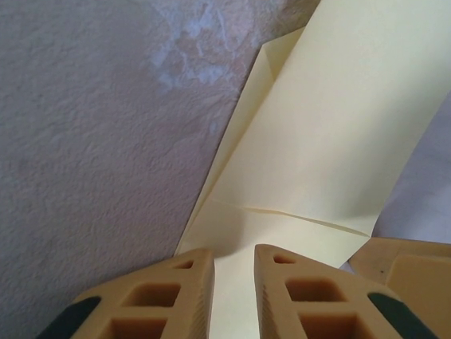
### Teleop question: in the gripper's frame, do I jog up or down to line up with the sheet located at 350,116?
You'd move up.

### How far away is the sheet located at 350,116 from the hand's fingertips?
About 6.7 cm straight-line.

